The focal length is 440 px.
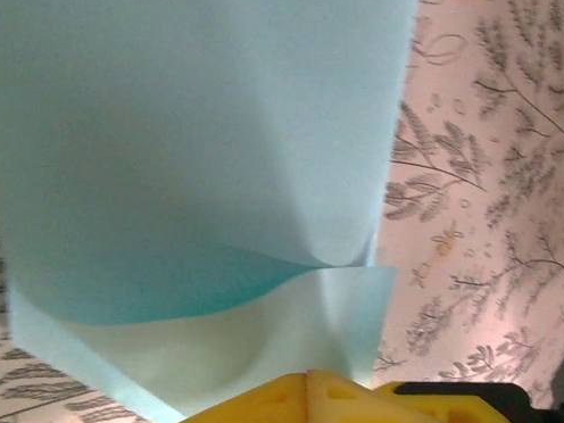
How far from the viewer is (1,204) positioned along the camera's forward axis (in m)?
0.078

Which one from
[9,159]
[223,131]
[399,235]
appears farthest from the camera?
[399,235]

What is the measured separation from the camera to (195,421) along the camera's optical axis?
0.070 m

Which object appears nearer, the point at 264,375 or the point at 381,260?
the point at 264,375

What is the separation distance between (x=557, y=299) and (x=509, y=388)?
6.14 inches

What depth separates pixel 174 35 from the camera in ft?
0.292

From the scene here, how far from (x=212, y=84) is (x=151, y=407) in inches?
2.95

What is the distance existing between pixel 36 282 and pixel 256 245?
1.90 inches

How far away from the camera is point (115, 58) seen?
84 millimetres

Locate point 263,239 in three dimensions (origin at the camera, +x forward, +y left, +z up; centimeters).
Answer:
(11.2, 0.5, -0.7)

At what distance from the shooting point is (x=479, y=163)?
164 millimetres

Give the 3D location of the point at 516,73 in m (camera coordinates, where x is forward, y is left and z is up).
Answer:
(0.166, -0.089, 0.052)

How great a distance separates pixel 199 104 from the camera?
0.095m

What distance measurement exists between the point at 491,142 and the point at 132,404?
0.149 meters

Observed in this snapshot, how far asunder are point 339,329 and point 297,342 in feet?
0.054

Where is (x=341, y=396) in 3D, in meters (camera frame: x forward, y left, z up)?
(0.078, -0.011, -0.033)

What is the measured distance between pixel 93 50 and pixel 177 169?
0.088 feet

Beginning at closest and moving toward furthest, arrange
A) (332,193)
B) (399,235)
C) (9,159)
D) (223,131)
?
(9,159)
(223,131)
(332,193)
(399,235)

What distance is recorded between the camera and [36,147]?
0.079 meters

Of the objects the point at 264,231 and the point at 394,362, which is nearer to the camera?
the point at 264,231

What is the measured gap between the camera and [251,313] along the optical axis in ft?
0.370

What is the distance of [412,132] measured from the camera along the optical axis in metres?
0.138
